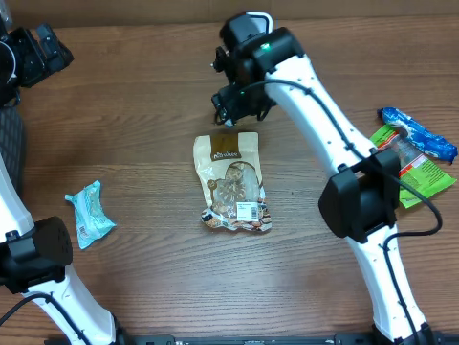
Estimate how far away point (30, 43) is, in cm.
58.4
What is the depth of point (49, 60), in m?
0.605
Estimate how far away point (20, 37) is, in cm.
58.5
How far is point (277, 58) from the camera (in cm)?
61.4
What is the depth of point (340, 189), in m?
0.534
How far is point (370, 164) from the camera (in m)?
0.583
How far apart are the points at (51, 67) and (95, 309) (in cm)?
35.6
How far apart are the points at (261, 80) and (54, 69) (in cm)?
29.3
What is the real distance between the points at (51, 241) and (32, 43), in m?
0.274
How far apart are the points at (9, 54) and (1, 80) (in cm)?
3.4
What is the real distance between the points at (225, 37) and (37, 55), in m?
0.297
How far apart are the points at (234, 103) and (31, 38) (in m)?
0.355
